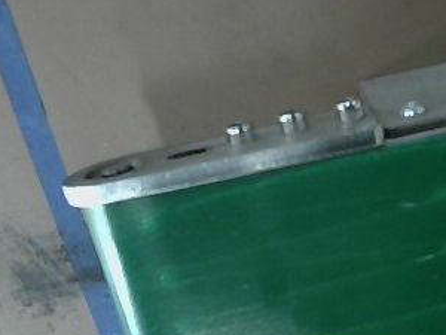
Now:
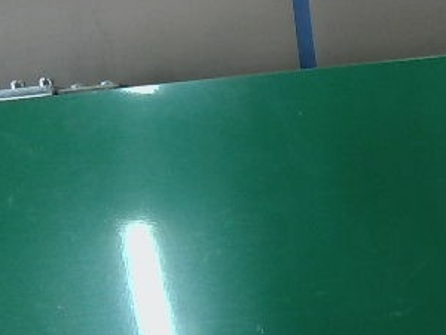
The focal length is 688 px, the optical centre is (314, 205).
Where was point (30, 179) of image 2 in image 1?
[342, 303]
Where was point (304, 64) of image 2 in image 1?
out of view
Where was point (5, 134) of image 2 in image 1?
[288, 228]
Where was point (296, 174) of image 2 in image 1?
out of view
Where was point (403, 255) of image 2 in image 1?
out of view
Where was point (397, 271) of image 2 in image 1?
out of view
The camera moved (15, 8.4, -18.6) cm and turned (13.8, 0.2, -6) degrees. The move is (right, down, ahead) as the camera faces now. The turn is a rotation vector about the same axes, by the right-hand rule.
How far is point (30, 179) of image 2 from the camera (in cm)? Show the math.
Match in image 1: (342, 303)
Lens distortion: small
Without the rotation = (342, 303) rotated by (-13.8, -0.2, 6) degrees = (321, 484)
Disparity in y = 484 - 179 = 305 px
Pixels from centre = 484 - 205 = 279 px
Depth = (focal length * move down - pixels from centre * move ahead) / disparity = (688 * 8.4 - 279 * (-18.6)) / 305 = (5779.2 - (-5189.4)) / 305 = 10968.6 / 305 = 36.0 cm
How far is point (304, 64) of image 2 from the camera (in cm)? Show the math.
Match in image 1: out of view, so can't triangulate
Depth ~ 42.3 cm
